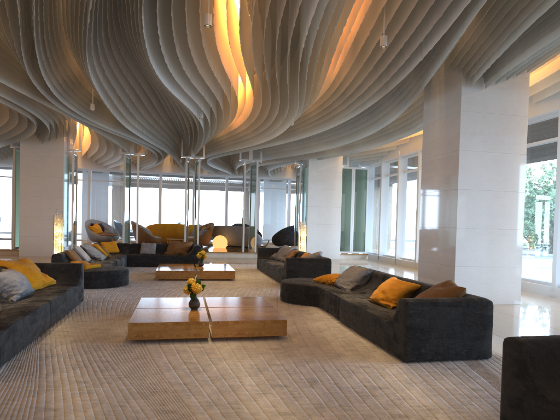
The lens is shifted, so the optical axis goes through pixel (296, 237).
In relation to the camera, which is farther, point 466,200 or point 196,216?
point 196,216

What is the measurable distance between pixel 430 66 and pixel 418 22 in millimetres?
1527

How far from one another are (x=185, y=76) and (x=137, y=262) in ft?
18.4

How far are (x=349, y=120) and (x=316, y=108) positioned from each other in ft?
4.09

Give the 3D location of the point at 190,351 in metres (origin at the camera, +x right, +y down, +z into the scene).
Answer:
(-1.00, 1.08, 4.58)

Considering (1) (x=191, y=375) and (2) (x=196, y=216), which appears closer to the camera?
(1) (x=191, y=375)

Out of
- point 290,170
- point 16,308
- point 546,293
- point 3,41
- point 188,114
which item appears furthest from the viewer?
point 290,170

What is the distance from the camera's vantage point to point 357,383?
3.80 m

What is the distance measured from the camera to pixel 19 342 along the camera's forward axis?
14.1 ft

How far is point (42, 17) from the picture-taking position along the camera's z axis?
689 cm

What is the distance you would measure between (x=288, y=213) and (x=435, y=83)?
16372mm

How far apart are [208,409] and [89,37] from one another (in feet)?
21.2

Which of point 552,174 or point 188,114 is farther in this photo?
point 188,114

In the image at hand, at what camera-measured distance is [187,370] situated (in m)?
4.00

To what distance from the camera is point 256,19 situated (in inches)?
318

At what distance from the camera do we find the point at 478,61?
7.09m

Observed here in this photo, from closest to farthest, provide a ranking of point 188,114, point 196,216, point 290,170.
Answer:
point 188,114, point 196,216, point 290,170

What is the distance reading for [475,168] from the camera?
7853mm

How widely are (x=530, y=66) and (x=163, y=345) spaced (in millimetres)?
6689

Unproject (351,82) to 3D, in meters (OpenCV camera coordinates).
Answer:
(1.03, -2.94, 9.20)

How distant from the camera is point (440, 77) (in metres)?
8.40

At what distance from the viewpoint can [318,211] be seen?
17.2 metres

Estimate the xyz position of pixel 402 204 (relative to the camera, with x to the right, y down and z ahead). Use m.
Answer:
(3.40, -1.07, 15.65)
